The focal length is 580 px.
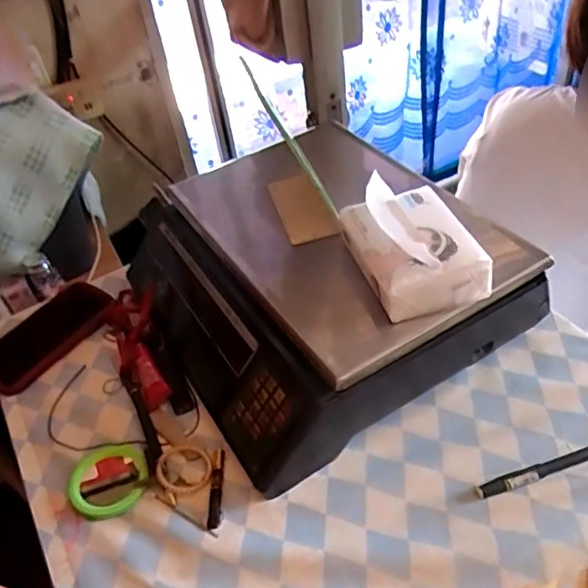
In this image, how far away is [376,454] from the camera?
20.09 inches

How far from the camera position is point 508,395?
0.539 metres

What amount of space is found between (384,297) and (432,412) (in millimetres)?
138

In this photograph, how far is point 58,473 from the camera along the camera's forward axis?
1.759ft

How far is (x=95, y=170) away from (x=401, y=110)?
1124 millimetres

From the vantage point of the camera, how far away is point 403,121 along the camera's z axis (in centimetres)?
211.6

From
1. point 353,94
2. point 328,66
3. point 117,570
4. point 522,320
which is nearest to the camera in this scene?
point 117,570

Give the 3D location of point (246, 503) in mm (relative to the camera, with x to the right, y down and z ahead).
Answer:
(-40, 177, 493)

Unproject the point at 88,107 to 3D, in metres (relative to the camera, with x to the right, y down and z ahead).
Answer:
(-0.463, -0.420, 1.315)

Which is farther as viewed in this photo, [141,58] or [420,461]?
[141,58]

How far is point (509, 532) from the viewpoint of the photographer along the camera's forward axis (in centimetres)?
45.0

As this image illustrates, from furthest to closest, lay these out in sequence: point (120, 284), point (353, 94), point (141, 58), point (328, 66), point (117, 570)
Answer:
point (353, 94) → point (141, 58) → point (328, 66) → point (120, 284) → point (117, 570)

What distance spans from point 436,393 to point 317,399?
5.45 inches

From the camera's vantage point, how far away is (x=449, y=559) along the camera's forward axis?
43.9 centimetres

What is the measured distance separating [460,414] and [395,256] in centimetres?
16.5

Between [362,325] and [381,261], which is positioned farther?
[362,325]

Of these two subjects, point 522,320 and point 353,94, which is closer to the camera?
point 522,320

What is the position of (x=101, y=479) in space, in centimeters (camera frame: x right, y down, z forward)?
(-16.9, 16.3, 51.3)

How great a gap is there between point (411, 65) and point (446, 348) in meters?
1.791

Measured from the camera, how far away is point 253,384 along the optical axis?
1.683 ft

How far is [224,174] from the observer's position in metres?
0.700

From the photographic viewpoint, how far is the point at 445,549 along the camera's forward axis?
0.445 metres

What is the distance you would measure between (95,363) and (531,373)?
17.73 inches
